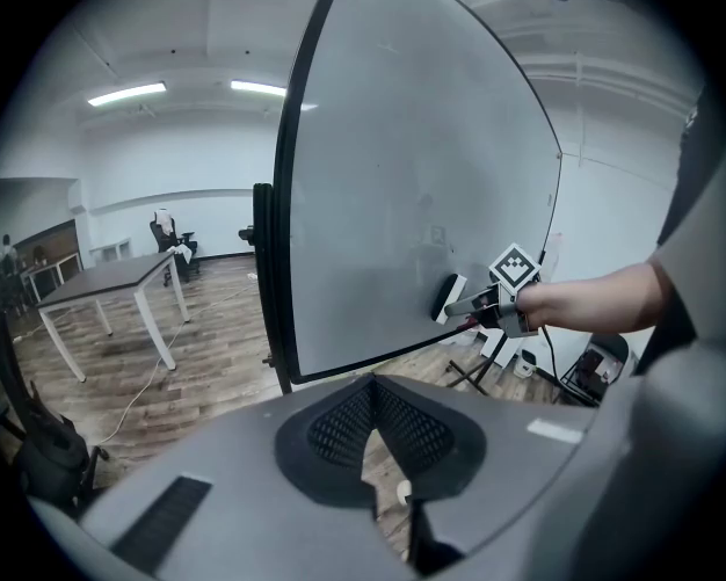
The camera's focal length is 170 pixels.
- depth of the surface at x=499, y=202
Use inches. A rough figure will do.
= 14
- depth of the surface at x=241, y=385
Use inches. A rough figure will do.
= 40
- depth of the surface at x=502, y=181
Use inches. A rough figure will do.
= 13
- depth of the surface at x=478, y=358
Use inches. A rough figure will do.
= 62
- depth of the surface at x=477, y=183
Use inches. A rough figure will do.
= 11
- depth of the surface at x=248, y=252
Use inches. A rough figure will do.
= 138
